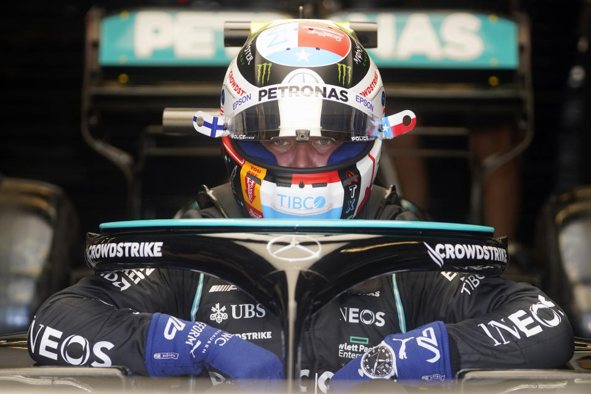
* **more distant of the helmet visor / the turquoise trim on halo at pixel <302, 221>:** The helmet visor
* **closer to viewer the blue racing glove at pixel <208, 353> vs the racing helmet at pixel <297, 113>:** The blue racing glove
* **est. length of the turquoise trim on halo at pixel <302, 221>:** 0.54 metres
